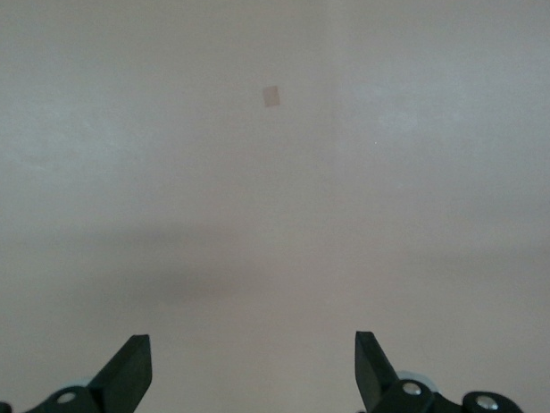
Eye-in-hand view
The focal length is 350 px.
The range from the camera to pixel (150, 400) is 23.9 inches.
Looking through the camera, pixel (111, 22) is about 20.6 inches away.
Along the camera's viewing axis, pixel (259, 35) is 20.6 inches out.
